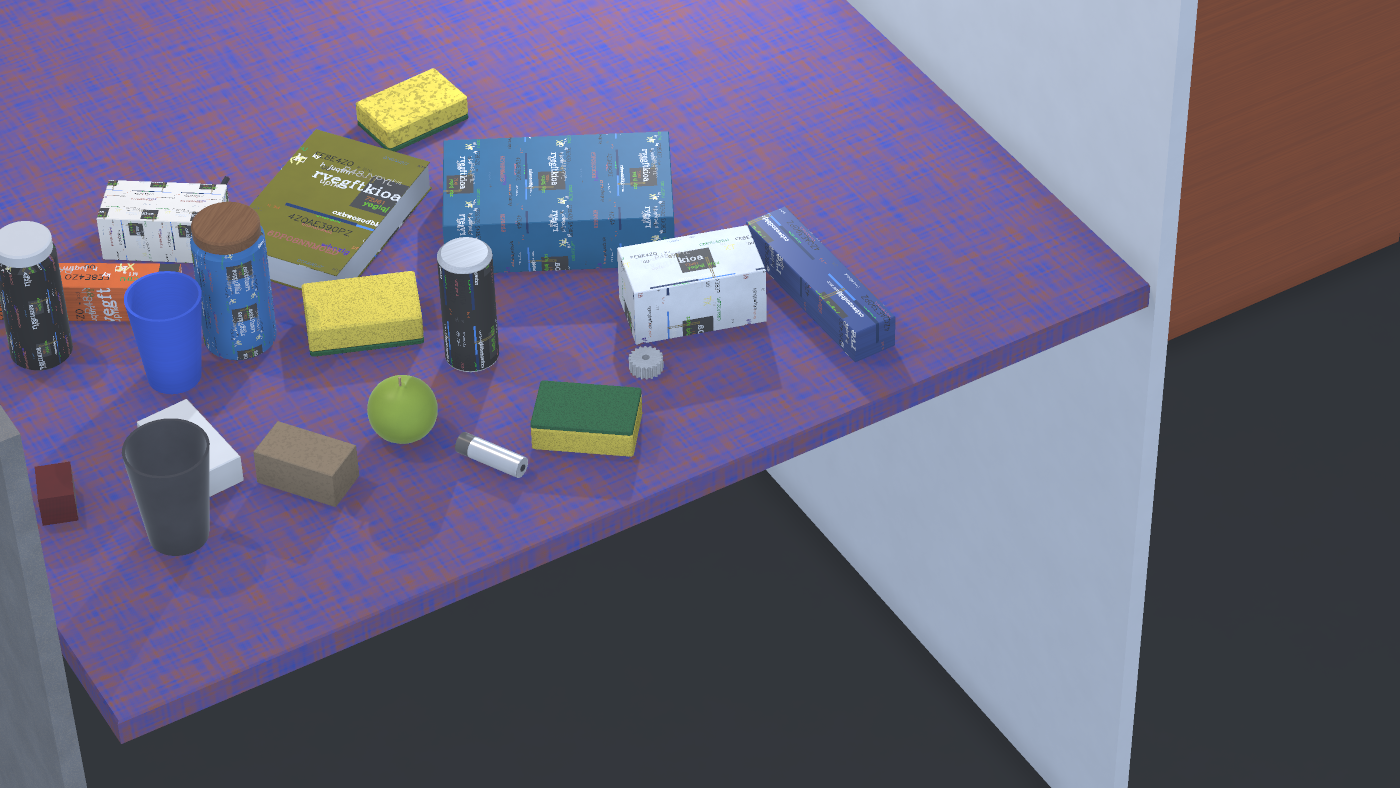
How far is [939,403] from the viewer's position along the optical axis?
426.6 centimetres

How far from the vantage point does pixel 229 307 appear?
3627 millimetres

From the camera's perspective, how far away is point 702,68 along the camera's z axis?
4.016 meters

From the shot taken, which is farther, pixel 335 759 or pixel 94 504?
pixel 335 759

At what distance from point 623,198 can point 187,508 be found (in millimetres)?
588

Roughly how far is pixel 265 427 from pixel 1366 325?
188.6 centimetres

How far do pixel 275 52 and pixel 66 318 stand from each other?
0.515m

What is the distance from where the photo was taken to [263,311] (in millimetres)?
3651

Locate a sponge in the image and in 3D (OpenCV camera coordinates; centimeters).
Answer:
(362,313), at (-33.0, -7.9, 367.6)

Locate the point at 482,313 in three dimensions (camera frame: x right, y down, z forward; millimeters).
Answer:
(-209, -77, 3612)

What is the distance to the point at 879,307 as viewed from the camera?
3.664 meters

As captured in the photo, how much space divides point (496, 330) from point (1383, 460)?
156.0cm

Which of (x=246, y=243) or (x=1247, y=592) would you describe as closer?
(x=246, y=243)

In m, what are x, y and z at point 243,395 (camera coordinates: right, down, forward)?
(-0.442, 0.001, 3.643)

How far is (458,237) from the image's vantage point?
3738 mm

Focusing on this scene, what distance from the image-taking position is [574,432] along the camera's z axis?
3557mm

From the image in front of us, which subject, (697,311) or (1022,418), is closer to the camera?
(697,311)

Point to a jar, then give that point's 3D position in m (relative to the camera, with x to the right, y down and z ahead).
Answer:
[33,297], at (-0.639, -0.093, 3.605)

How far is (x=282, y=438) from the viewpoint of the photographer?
3.536 meters
